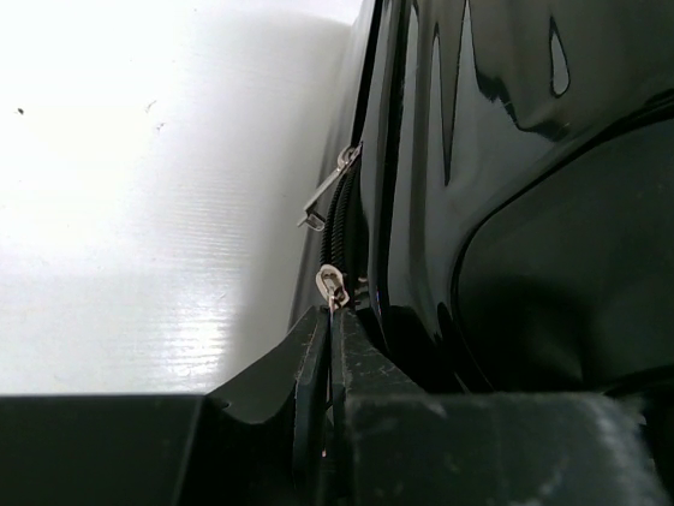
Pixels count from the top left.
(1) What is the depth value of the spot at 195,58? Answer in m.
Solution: 0.326 metres
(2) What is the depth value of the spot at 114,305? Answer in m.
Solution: 0.232 metres
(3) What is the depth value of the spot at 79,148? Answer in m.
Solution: 0.263 metres
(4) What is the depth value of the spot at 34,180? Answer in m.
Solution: 0.244 metres
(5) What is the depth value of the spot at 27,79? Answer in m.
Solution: 0.269 metres
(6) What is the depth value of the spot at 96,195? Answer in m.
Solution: 0.254 metres
